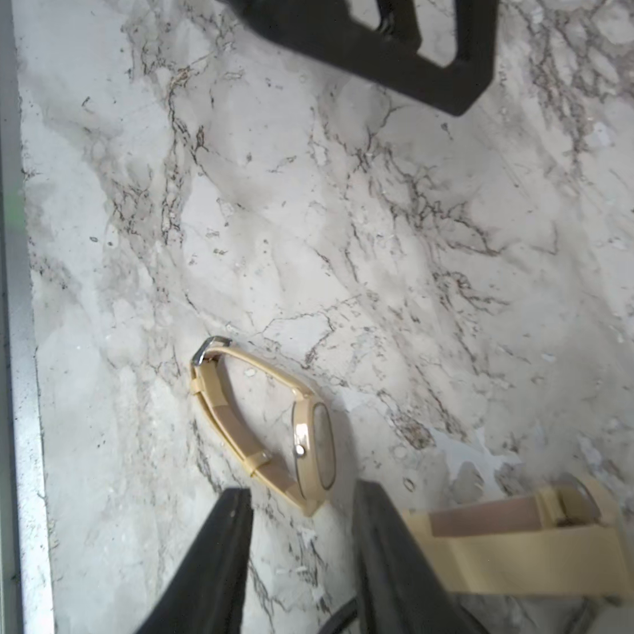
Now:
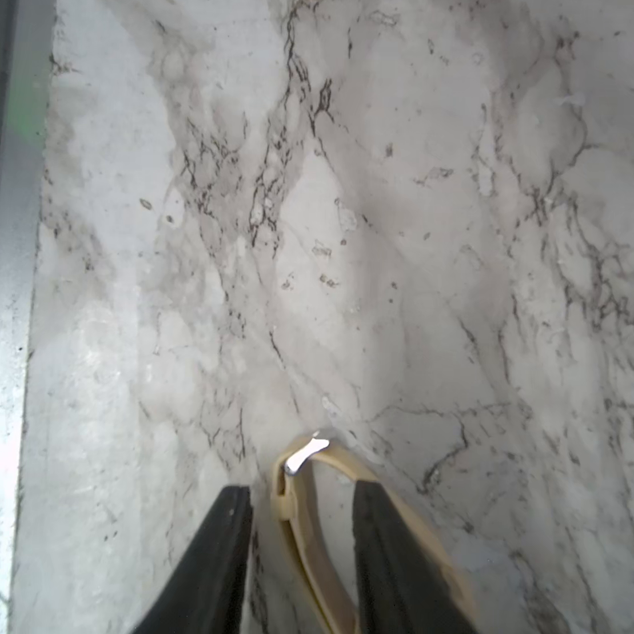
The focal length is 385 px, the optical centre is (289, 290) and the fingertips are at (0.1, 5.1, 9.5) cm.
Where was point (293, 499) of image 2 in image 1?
[201, 379]
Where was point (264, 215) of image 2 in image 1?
[171, 223]
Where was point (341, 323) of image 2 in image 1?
[233, 275]
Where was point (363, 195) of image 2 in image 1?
[236, 190]
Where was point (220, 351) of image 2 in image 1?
[154, 314]
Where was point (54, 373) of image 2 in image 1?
[52, 356]
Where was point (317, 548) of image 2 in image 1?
[230, 412]
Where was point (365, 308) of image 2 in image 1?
[248, 262]
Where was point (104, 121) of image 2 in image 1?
[61, 197]
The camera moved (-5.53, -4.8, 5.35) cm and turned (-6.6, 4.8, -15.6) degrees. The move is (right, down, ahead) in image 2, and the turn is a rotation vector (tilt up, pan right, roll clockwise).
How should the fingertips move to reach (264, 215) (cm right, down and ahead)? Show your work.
Same point in image 1: (171, 223)
Lens distortion: small
Without the rotation = (171, 223) rotated by (6.6, -4.8, 15.6) degrees = (161, 138)
Shift in x = 161 - 264 = -103 px
Pixels from centre = 161 - 289 = -128 px
Depth = (focal length · move right - pixels from centre · move ahead) / shift = (385 · (-5.53) - (-128) · 5.35) / (-103) = (-2129.05 - (-684.8)) / (-103) = -1444.25 / (-103) = 14.0 cm
Right of the camera = (x - centre x) · depth / focal length = (264 - 289) · 14.0 / 385 = -0.9 cm
Down from the camera = (y - centre y) · depth / focal length = (215 - 290) · 14.0 / 385 = -2.7 cm
Offset = (right, down, depth) - fingertips = (-0.9, -2.7, 14.0) - (0.1, 5.1, 9.5) = (-1.0, -7.8, 4.5) cm
Would closing now pinch that exact spot? no
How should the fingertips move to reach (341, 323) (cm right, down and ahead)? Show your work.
Same point in image 1: (233, 275)
Lens distortion: small
Without the rotation = (233, 275) rotated by (6.6, -4.8, 15.6) degrees = (211, 211)
Shift in x = 211 - 341 = -130 px
Pixels from centre = 211 - 289 = -78 px
Depth = (focal length · move right - pixels from centre · move ahead) / shift = (385 · (-5.53) - (-78) · 5.35) / (-130) = (-2129.05 - (-417.3)) / (-130) = -1711.75 / (-130) = 13.2 cm
Right of the camera = (x - centre x) · depth / focal length = (341 - 289) · 13.2 / 385 = 1.8 cm
Down from the camera = (y - centre y) · depth / focal length = (323 - 290) · 13.2 / 385 = 1.1 cm
Offset = (right, down, depth) - fingertips = (1.8, 1.1, 13.2) - (0.1, 5.1, 9.5) = (1.7, -4.0, 3.7) cm
Would closing now pinch that exact spot? no
